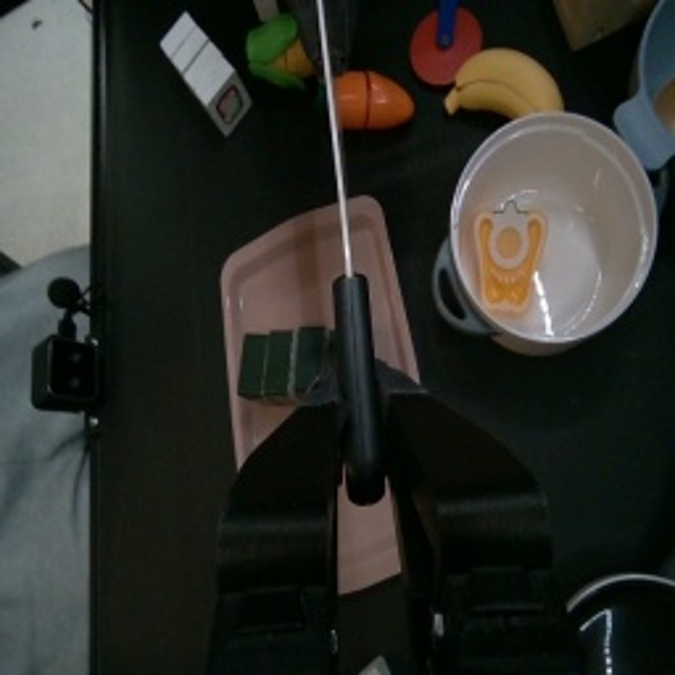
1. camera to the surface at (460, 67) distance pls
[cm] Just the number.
36
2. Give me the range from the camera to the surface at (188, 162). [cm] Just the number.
45
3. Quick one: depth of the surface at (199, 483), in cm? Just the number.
36
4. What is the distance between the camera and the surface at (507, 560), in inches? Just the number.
3
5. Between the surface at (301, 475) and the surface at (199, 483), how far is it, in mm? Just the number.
309
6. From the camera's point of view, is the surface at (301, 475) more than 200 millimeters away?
no
